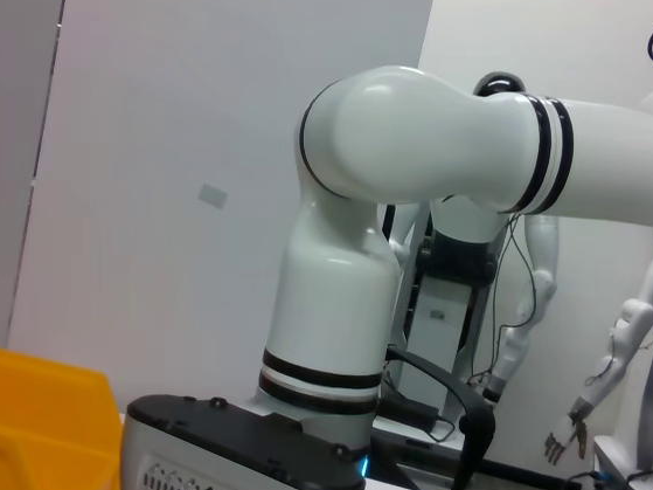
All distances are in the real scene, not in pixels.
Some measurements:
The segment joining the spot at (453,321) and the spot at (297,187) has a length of 192 centimetres.
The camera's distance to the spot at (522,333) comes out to 230 centimetres.
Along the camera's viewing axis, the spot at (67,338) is 84 centimetres out.
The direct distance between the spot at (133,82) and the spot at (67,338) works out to 31 centimetres.
